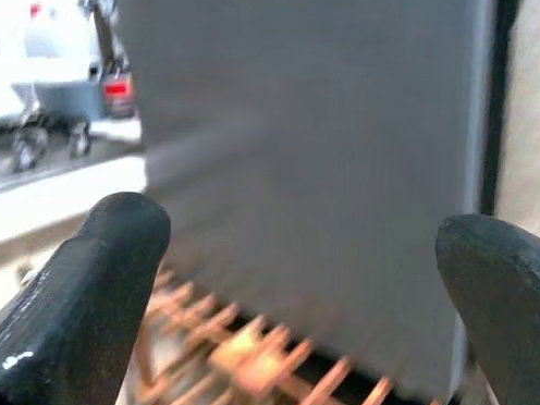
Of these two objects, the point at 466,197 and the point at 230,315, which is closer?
the point at 466,197

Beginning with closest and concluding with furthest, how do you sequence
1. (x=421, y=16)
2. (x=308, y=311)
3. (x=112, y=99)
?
(x=421, y=16) < (x=308, y=311) < (x=112, y=99)

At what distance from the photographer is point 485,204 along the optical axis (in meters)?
0.299

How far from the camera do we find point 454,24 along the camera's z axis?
0.859 ft

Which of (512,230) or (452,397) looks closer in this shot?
(512,230)

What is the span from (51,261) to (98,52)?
3.288 feet

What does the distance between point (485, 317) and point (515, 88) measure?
23.8 cm

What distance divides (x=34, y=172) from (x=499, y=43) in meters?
0.581

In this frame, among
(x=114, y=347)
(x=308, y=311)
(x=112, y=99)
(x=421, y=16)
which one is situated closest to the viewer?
(x=114, y=347)

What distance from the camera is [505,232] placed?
83mm

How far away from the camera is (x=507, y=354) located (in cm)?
7.7

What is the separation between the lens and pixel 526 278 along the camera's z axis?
0.232ft

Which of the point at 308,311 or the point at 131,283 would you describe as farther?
the point at 308,311

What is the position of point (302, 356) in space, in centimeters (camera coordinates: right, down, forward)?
(3.4, 16.1, 46.5)

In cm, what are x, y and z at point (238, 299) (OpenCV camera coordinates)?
(-3.7, 11.8, 53.5)

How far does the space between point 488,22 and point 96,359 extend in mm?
275

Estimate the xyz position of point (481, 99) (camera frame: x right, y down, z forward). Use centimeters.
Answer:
(13.1, -6.3, 27.2)

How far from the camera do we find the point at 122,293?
7.6 cm

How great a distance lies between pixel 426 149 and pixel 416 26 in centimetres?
8.1

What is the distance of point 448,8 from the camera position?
260 millimetres

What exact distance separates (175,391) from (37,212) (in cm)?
36.1

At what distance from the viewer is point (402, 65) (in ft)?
0.955

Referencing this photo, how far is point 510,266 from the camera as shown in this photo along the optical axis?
0.075m
